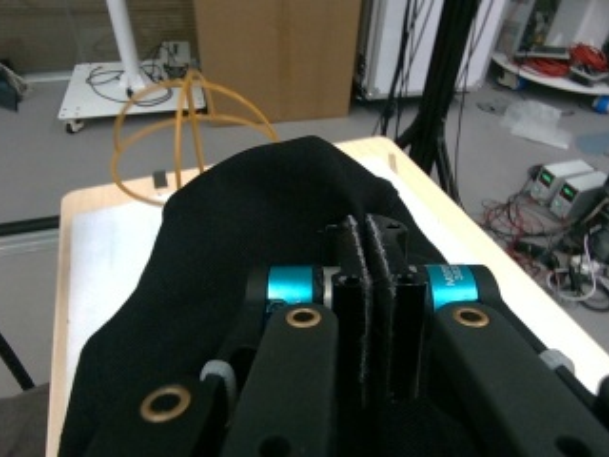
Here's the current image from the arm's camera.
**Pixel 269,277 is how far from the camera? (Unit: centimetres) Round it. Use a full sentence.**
The range from the camera to pixel 269,277 is 9 cm.

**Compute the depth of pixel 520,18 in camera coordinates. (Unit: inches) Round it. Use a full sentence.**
The camera sees pixel 520,18 at a depth of 99 in.

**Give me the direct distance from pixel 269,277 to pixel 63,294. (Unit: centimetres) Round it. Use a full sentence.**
The real-world distance between pixel 269,277 and pixel 63,294 is approximately 51 cm.

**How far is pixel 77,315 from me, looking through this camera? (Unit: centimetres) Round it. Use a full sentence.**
The z-distance from the camera to pixel 77,315 is 48 cm.

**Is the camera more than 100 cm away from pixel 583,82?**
Yes.

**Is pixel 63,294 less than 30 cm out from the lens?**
No.

